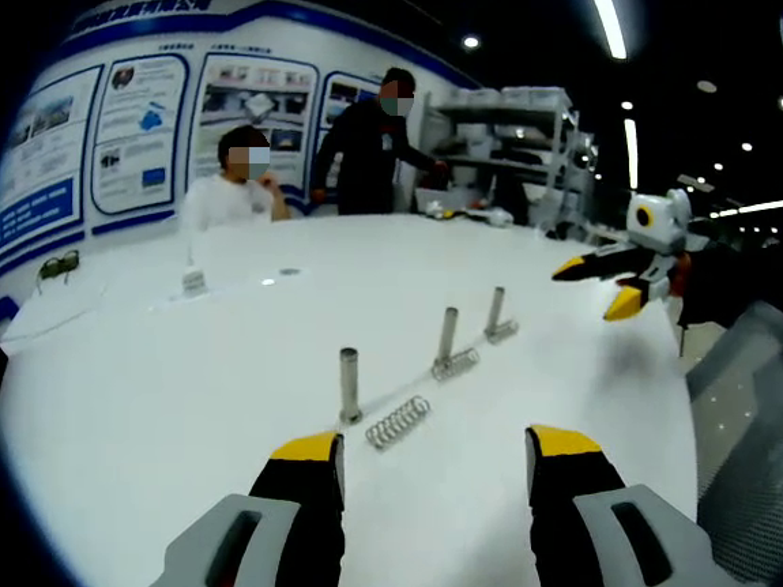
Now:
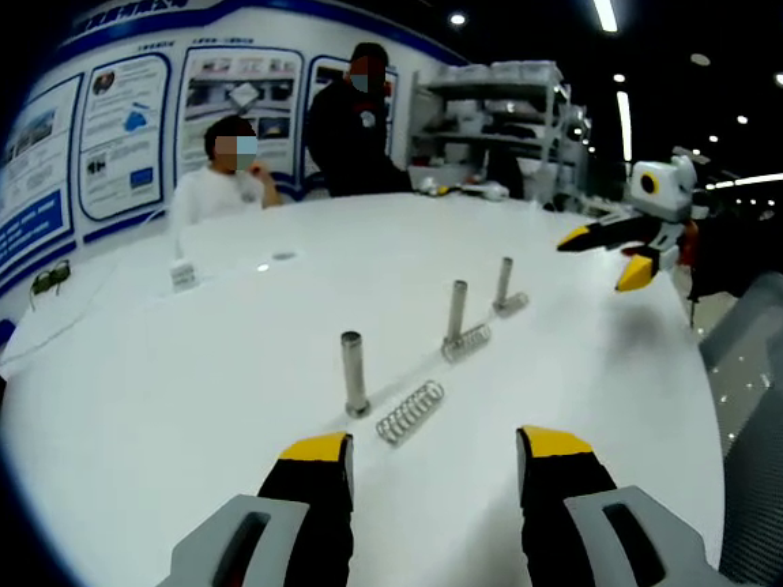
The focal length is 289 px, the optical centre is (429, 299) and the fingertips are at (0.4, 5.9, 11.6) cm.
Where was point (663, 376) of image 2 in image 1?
[650, 403]
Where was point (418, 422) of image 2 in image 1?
[404, 431]
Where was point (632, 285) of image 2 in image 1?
[621, 315]
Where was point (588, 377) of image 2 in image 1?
[578, 401]
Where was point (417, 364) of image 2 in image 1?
[408, 381]
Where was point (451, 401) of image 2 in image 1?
[438, 415]
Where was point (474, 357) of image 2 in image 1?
[462, 378]
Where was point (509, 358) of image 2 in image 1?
[499, 379]
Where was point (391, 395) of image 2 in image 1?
[381, 406]
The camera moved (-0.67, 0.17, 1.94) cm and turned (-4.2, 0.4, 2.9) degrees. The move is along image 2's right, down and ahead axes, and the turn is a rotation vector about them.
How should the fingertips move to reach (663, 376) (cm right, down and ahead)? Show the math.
Match in image 1: (650, 403)
Lens distortion: too large to triangulate
Estimated depth ≈ 21.3 cm
Right of the camera ≈ 23.6 cm
Down from the camera ≈ 7.8 cm
Offset = (right, down, depth) - fingertips = (23.6, 7.8, 21.3) - (0.4, 5.9, 11.6) = (23.2, 1.9, 9.7) cm
Is that point where the fingertips would close? no
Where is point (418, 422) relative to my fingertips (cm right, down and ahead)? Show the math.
Match in image 1: (404, 431)
Lens distortion: too large to triangulate
Estimated depth ≈ 17.0 cm
Right of the camera ≈ -0.7 cm
Down from the camera ≈ 7.7 cm
Offset = (right, down, depth) - fingertips = (-0.7, 7.7, 17.0) - (0.4, 5.9, 11.6) = (-1.1, 1.8, 5.4) cm
Is that point where the fingertips would close? no
